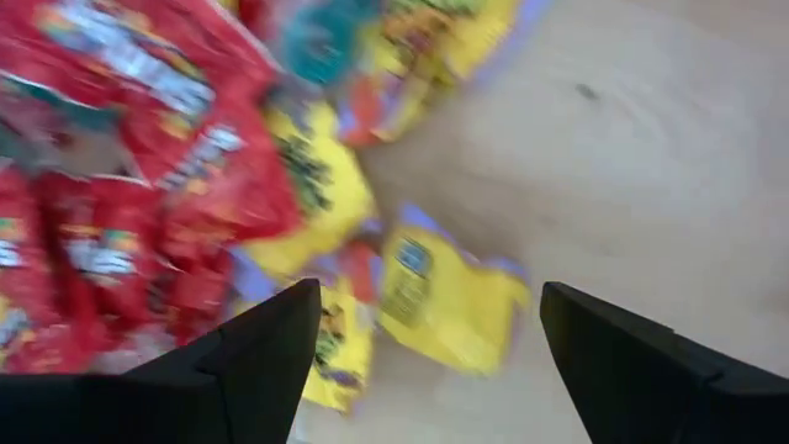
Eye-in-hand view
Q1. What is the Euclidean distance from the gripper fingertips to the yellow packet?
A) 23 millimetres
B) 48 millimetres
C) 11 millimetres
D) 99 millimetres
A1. B

